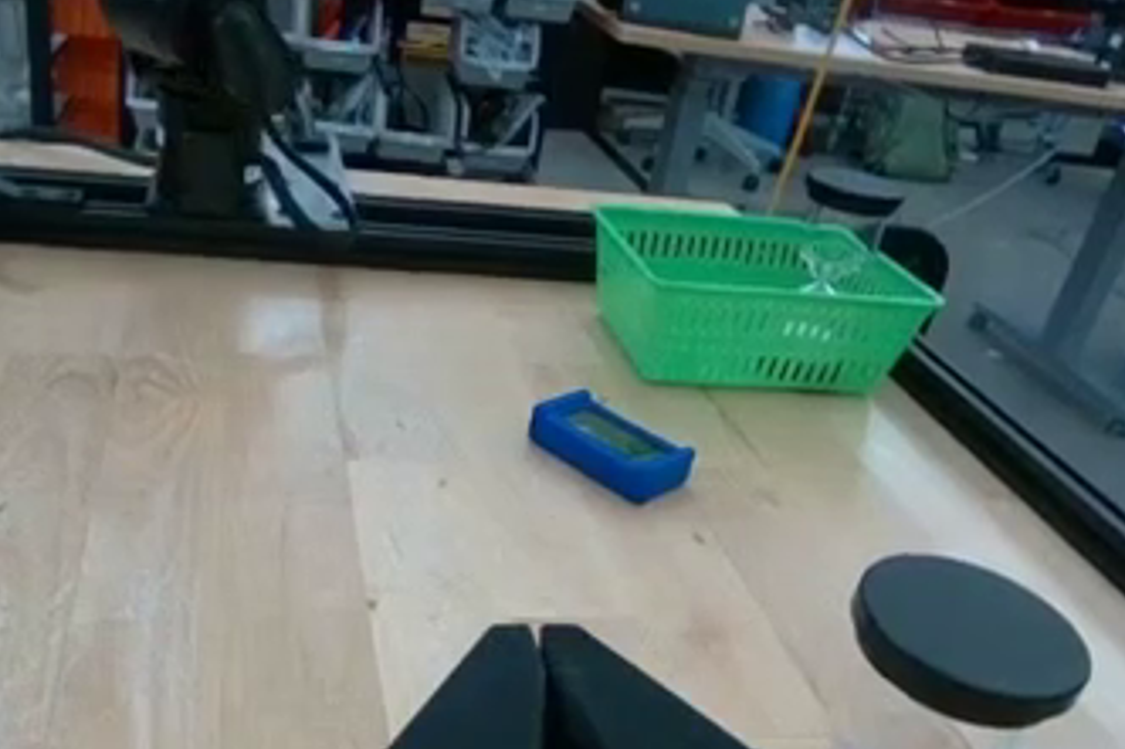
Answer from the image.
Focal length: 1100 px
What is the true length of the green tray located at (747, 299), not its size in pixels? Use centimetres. The overall length of the green tray located at (747, 299) works out to 15.9 cm.
